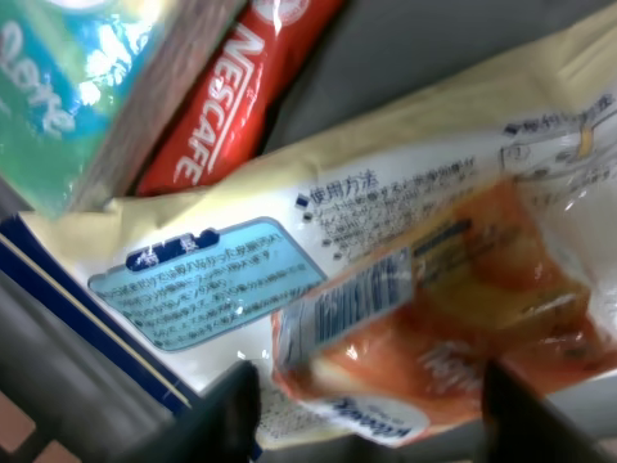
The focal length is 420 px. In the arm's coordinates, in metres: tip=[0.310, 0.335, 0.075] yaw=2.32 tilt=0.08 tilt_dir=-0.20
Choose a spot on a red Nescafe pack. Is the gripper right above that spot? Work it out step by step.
Red Nescafe pack: pixel (214, 136)
Going straight down, the gripper lands at: (366, 379)
Error right in the picture ~ -0.046 m
Error up in the picture ~ 0.043 m
Picture right, in the arm's axes = (cos(yaw), sin(yaw)) = (cos(2.32), sin(2.32)) = (-0.681, 0.732)
Picture up, in the arm's axes = (-sin(yaw), cos(yaw)) = (-0.732, -0.681)
Move = error right * picture right + error up * picture up = -0.046 * (-0.681, 0.732) + 0.043 * (-0.732, -0.681) = (0.000, -0.063) m
New position = tip + move = (0.310, 0.335) + (0.000, -0.063) = (0.310, 0.272) m
Length of the move = sqrt(0.000**2 + (-0.063)**2) = 0.063 m
Lined up (within 0.02 m)? 0.063 >= 0.02, so no
